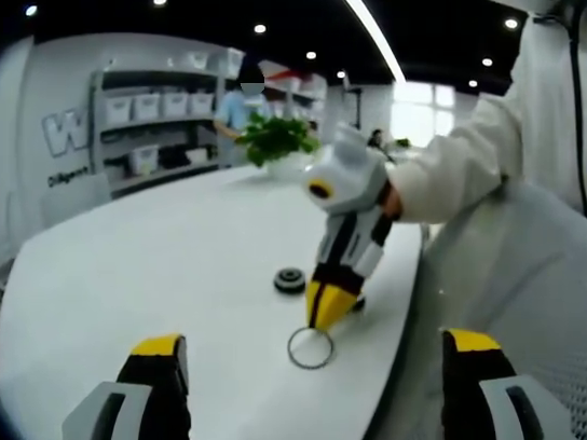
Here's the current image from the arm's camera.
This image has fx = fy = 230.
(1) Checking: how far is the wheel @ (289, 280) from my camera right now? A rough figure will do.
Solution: Its depth is about 29 centimeters.
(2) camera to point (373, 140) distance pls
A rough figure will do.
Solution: That's 443 centimeters.
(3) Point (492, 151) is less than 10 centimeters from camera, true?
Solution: No.
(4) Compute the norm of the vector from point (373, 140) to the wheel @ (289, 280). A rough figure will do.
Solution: That's roughly 480 centimeters.
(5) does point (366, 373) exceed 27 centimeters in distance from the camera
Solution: No.
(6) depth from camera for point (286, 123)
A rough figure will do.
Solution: 90 centimeters from the camera.
